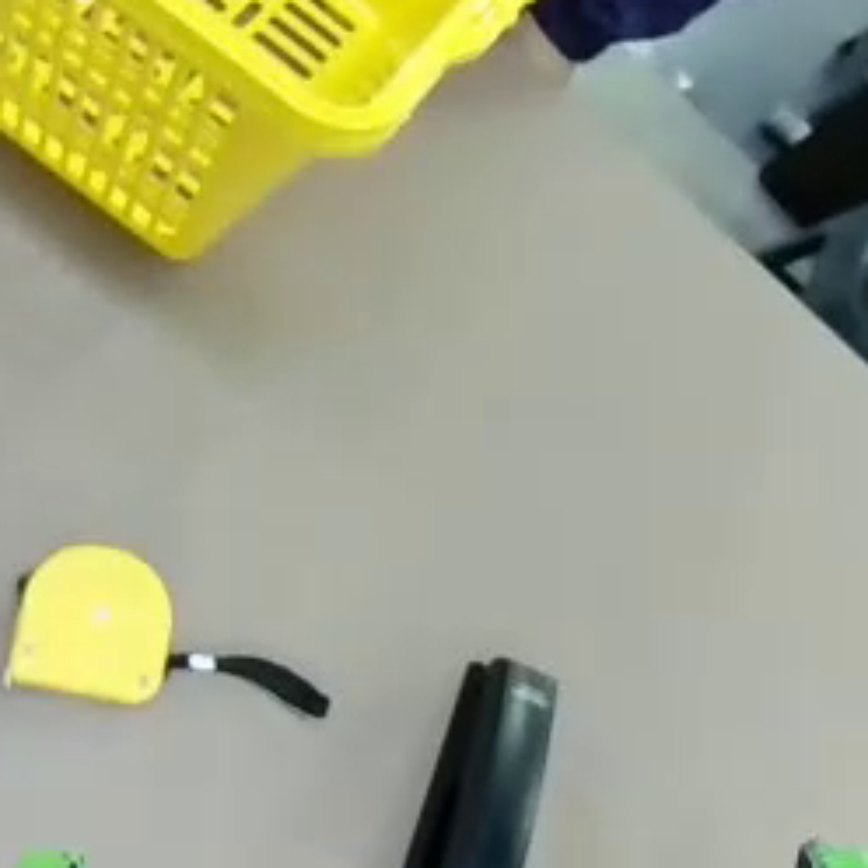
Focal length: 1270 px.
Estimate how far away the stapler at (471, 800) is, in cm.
53.6
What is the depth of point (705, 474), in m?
0.637
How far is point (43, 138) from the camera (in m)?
0.498
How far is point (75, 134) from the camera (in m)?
0.481
